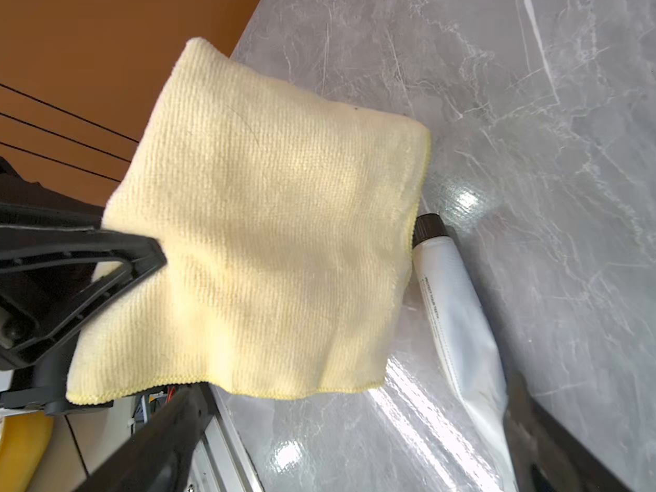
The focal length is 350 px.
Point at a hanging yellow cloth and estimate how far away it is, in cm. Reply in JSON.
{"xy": [273, 227], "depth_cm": 17.5}
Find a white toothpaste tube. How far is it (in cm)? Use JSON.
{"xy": [457, 303], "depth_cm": 23.7}
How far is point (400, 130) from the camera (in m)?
0.196
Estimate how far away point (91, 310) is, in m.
0.157
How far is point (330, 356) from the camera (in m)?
0.193
